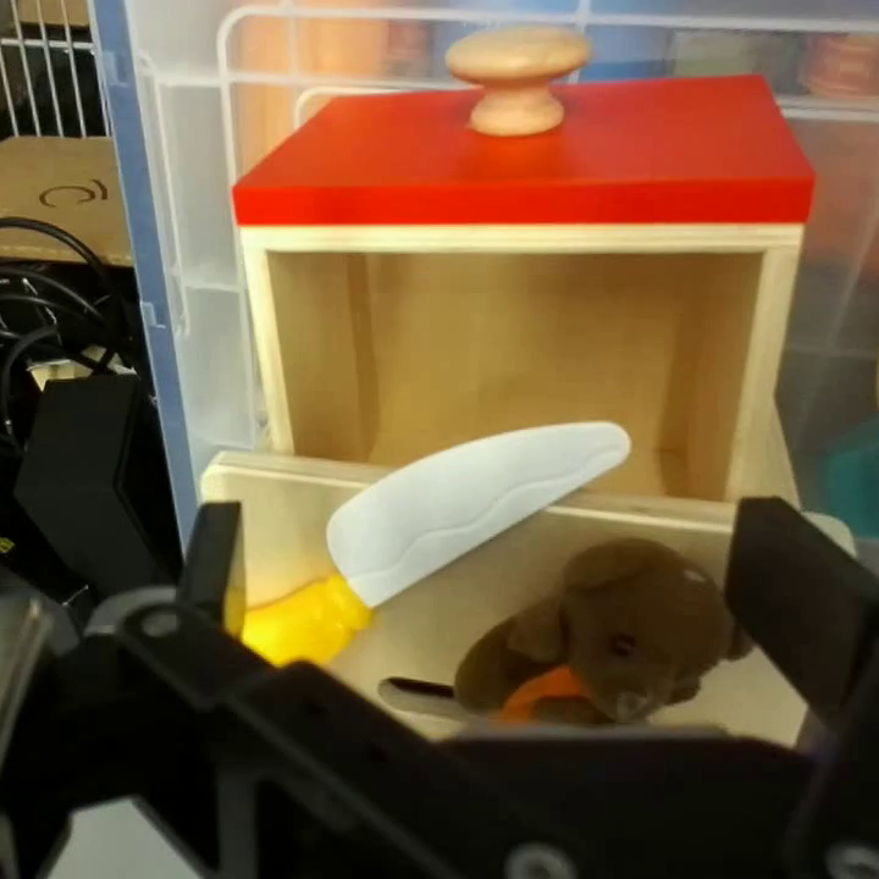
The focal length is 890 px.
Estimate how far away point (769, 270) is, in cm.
17.3
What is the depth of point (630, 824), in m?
0.081
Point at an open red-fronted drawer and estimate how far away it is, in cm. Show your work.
Location: (394, 153)
Opposite edges: (249, 288), (791, 288)
Span in the image = 791 - 249 = 542 px
Real span ≈ 11.4 cm
Depth = focal length * real span / span in the image = 890 * 11.4 / 542 = 18.7 cm
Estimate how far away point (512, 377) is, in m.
0.300
